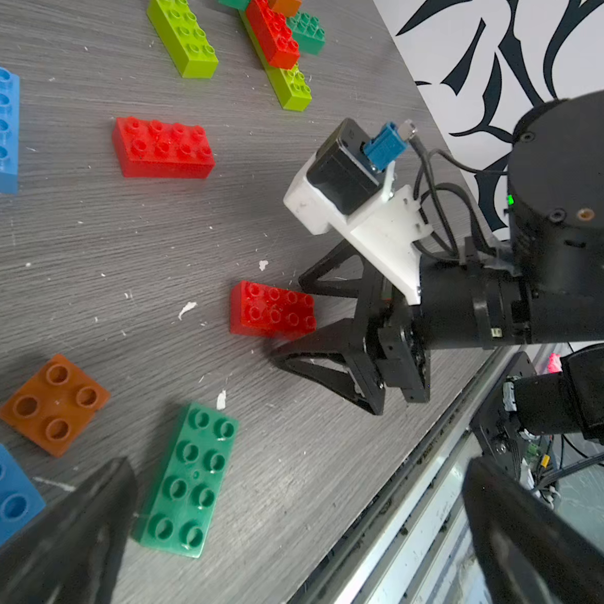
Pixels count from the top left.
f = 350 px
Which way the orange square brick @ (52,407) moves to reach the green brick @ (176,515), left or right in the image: right.
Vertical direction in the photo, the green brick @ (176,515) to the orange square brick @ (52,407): up.
